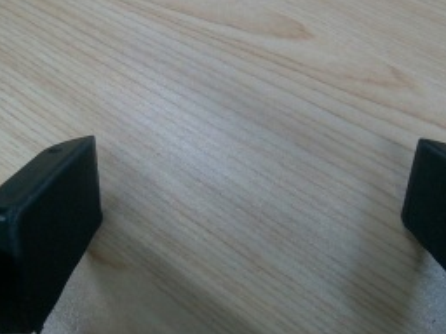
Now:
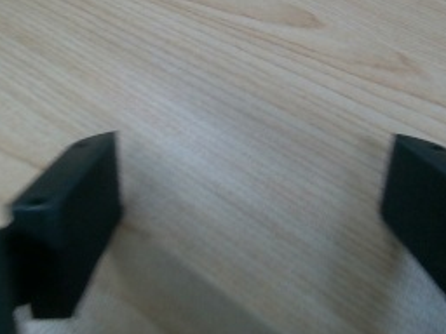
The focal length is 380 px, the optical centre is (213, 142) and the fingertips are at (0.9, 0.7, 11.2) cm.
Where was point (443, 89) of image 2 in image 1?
[437, 106]
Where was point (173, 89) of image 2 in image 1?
[152, 106]
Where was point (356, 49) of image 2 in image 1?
[346, 62]
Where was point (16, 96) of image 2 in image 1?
out of view
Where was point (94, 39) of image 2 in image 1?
[71, 51]
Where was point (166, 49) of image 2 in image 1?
[146, 63]
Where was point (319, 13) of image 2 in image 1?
[308, 22]
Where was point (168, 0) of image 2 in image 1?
[149, 9]
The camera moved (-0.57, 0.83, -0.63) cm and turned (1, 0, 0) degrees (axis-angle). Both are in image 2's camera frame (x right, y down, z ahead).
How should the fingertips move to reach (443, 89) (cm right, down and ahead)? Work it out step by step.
In image 1: (437, 106)
Lens distortion: small
With the camera's turn undone = (437, 106) rotated by (-1, 0, 0) degrees = (437, 113)
Shift in y = 113 - 89 = 24 px
Pixels from centre = 113 - 142 = -29 px
Depth = (focal length * move down - pixels from centre * move ahead) / shift = (380 * 0.83 - (-29) * (-0.63)) / 24 = (315.4 - 18.27) / 24 = 297.13 / 24 = 12.4 cm
Right of the camera = (x - centre x) * depth / focal length = (443 - 213) * 12.4 / 380 = 7.5 cm
Down from the camera = (y - centre y) * depth / focal length = (89 - 142) * 12.4 / 380 = -1.7 cm
From the fingertips = (right, down, depth) - fingertips = (7.5, -1.7, 12.4) - (0.9, 0.7, 11.2) = (6.6, -2.4, 1.2) cm
Is that point where the fingertips would close? no
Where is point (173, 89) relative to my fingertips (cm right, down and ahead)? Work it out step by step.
In image 1: (152, 106)
Lens distortion: small
With the camera's turn undone = (152, 106) rotated by (-1, 0, 0) degrees = (152, 113)
Shift in y = 113 - 89 = 24 px
Pixels from centre = 113 - 142 = -29 px
Depth = (focal length * move down - pixels from centre * move ahead) / shift = (380 * 0.83 - (-29) * (-0.63)) / 24 = (315.4 - 18.27) / 24 = 297.13 / 24 = 12.4 cm
Right of the camera = (x - centre x) * depth / focal length = (173 - 213) * 12.4 / 380 = -1.3 cm
Down from the camera = (y - centre y) * depth / focal length = (89 - 142) * 12.4 / 380 = -1.7 cm
From the fingertips = (right, down, depth) - fingertips = (-1.3, -1.7, 12.4) - (0.9, 0.7, 11.2) = (-2.2, -2.4, 1.2) cm
Is that point where the fingertips would close? no
